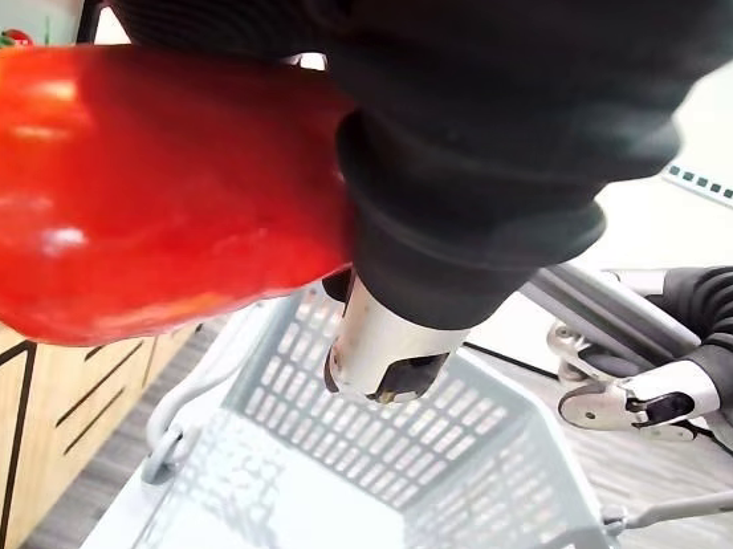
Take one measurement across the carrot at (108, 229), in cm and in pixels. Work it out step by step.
True size ≈ 5.2 cm
Edge pixels: (96, 345), (129, 46)
Apparent size = √((129 - 96)² + (345 - 46)²) = 301 px
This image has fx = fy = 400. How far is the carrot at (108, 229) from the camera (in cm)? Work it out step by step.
Distance = focal length × true size / apparent size = 400 × 5.2 / 301 = 6.9 cm
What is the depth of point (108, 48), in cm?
7.0
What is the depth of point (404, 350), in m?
0.089
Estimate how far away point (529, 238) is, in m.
0.061
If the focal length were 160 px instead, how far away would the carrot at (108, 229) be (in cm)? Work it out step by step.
Distance = focal length × true size / apparent size = 160 × 5.2 / 301 = 2.8 cm
